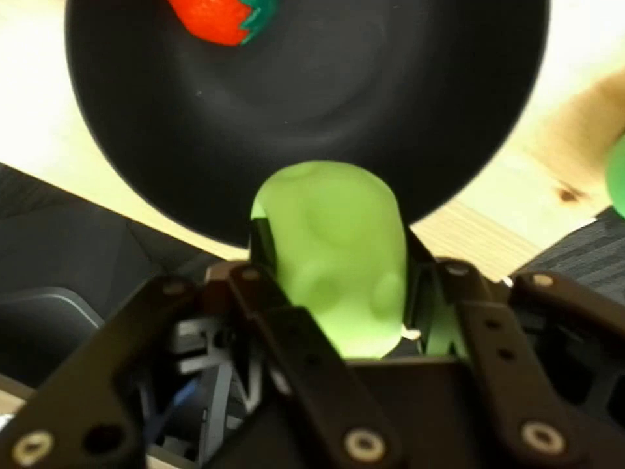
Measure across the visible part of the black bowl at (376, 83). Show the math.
Actual span ≈ 16.6 cm
Edge pixels: (87, 122), (513, 122)
Span in pixels = 513 - 87 = 426 px
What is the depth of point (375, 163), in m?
0.24
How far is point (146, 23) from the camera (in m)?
0.21
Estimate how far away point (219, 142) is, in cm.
24.6
